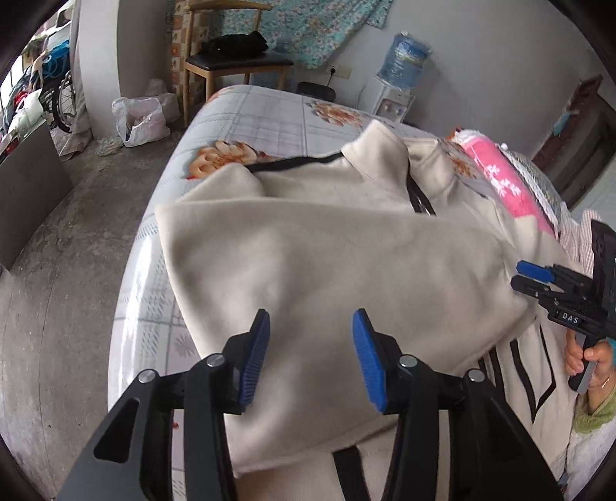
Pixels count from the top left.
- Find a plastic bag. Give the pixel, then the depth in cm.
- (138, 120), 82 cm
- between the point at (258, 160) and the point at (275, 202) which is further from camera
Answer in a sentence.
- Checking the point at (258, 160) against the point at (275, 202), the farther from the camera turns out to be the point at (258, 160).
- Point to a large cream jacket, then give the depth in cm.
- (327, 262), 17 cm
- Camera-to-wooden chair range? A rough figure will do. Answer in a sentence.
- The distance between the lens and the wooden chair is 65 cm.
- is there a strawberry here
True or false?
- false
